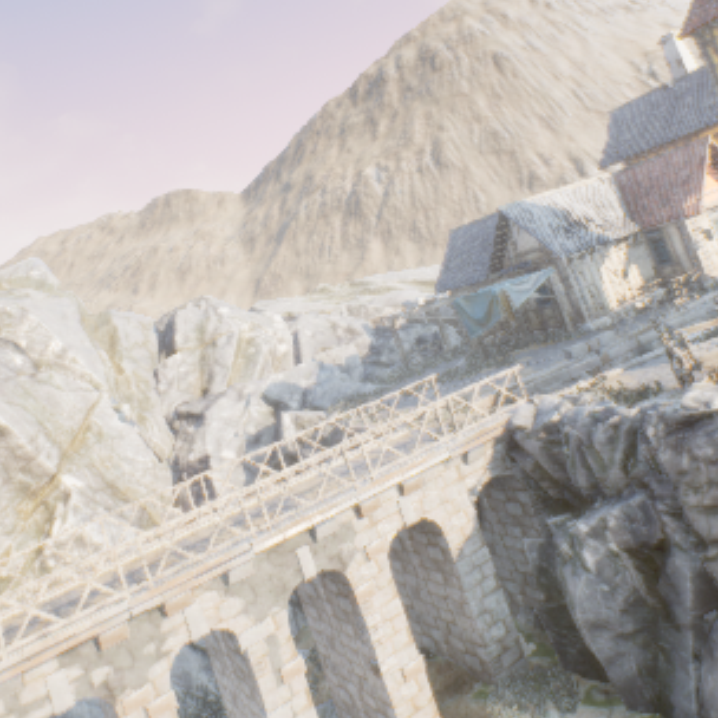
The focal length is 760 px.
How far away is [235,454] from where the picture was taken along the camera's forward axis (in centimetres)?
3597

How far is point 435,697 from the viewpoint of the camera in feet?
74.6

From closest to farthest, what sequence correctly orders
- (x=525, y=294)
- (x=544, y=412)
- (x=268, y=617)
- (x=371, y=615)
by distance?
1. (x=268, y=617)
2. (x=371, y=615)
3. (x=544, y=412)
4. (x=525, y=294)

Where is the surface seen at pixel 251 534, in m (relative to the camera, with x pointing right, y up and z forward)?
(-2.67, -4.07, 18.92)

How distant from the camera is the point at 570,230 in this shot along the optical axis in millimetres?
34690

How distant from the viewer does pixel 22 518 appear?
30.4 m

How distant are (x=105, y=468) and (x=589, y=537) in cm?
2209

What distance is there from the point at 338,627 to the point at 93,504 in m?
14.9

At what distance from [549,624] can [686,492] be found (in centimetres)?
662

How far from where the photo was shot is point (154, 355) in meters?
42.3

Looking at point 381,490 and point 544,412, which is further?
point 544,412

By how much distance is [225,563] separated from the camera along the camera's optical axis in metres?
18.1

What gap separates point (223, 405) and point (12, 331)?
10961 millimetres

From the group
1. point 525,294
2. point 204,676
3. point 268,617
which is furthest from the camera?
point 525,294

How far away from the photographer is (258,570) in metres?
18.8

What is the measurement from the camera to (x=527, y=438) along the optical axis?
21.5m

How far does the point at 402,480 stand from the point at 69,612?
8.58 metres

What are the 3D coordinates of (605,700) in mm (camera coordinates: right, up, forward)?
(5835, -8015, 20583)

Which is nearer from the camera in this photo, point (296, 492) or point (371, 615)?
point (371, 615)

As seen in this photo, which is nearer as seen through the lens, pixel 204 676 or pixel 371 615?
pixel 371 615

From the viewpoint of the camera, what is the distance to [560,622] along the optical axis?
21.9 m

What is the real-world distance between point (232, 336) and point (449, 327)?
13.0 meters

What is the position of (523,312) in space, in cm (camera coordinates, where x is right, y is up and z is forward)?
(767, 245, 3698)
